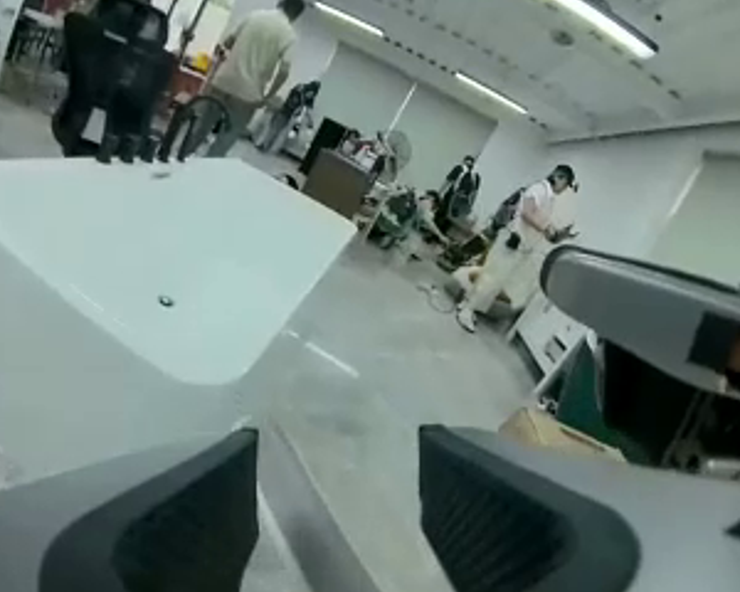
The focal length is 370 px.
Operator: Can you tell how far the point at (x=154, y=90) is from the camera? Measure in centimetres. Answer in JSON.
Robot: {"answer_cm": 120.3}
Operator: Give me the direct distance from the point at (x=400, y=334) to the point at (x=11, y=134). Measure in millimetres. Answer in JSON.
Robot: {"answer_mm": 3039}
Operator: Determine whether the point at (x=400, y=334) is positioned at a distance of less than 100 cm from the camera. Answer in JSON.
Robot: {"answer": false}
